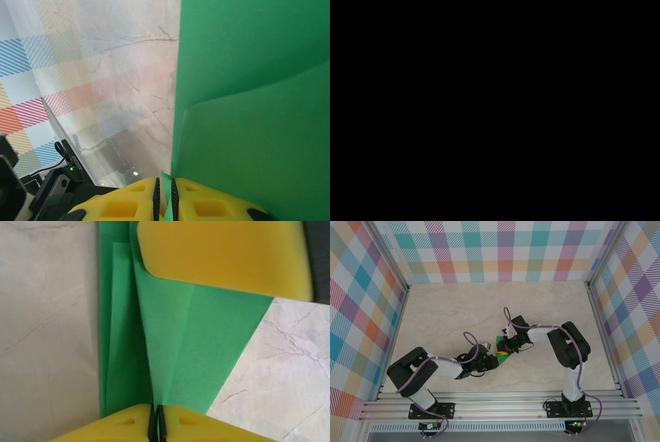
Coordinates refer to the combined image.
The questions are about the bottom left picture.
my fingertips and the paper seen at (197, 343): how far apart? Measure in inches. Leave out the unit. 1.3
